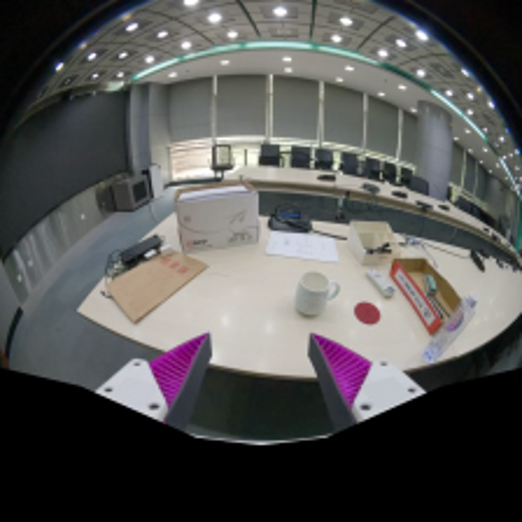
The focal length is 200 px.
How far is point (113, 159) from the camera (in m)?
2.819
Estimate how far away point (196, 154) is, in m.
4.690
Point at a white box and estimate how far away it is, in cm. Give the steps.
Pixel: (217, 217)
Edges: (177, 223), (258, 213)
Span in pixels = sqrt((258 - 177)**2 + (223 - 213)**2) = 82 px
Real span ~ 31.3 cm
Depth = focal length * real span / span in pixels = 200 * 31.3 / 82 = 76.3 cm
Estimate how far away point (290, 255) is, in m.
0.792
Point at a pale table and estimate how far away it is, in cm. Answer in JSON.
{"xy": [234, 299], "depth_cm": 59.4}
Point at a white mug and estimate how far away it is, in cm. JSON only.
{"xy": [315, 292], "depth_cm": 48.3}
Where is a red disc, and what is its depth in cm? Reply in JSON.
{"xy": [369, 311], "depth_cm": 54.8}
